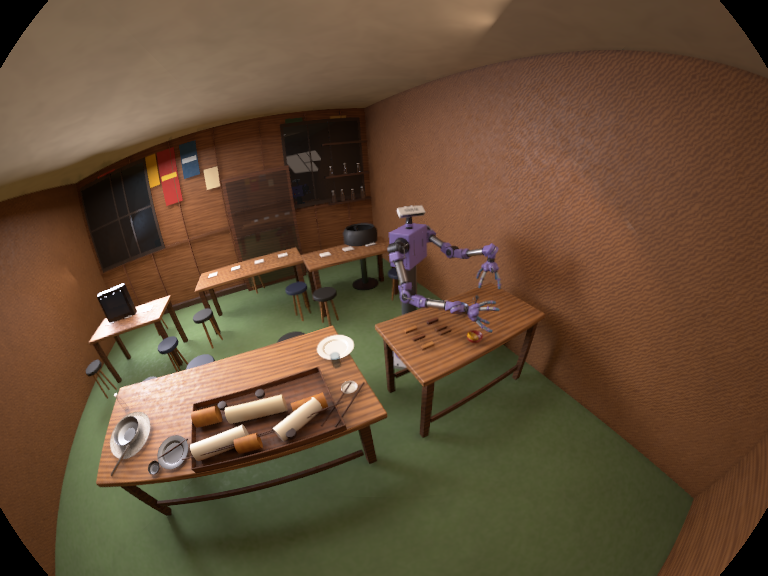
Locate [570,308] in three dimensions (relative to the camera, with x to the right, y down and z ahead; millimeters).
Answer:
(1635, 180, 1937)

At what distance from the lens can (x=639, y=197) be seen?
113.5 centimetres

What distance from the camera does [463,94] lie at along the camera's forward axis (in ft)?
7.306

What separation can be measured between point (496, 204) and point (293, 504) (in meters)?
3.185

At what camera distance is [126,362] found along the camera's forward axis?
104.53 inches

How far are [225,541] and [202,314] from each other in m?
2.673

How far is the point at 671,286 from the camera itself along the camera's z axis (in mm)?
1045

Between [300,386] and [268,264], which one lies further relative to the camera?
[268,264]

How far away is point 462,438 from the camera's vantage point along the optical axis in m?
1.899

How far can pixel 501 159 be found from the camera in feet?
7.111

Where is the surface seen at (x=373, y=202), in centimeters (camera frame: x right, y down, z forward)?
(-20.6, -167.4, 503.5)

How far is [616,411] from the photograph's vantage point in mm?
1547

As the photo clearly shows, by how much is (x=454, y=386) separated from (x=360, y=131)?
174.06 inches

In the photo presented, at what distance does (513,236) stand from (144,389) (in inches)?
142.10

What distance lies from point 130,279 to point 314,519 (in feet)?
16.472

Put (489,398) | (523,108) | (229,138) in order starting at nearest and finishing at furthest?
(523,108) → (489,398) → (229,138)

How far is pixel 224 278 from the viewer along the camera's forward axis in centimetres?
319.0

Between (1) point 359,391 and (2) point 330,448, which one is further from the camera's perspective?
(2) point 330,448

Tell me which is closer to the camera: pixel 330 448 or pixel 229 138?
pixel 330 448

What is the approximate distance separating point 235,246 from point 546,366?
4988 millimetres

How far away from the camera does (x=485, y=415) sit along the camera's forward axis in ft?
6.787

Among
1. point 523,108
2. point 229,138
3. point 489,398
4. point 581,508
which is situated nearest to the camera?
point 581,508

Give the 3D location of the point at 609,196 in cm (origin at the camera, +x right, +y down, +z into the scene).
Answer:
(162.6, -66.0, 135.5)
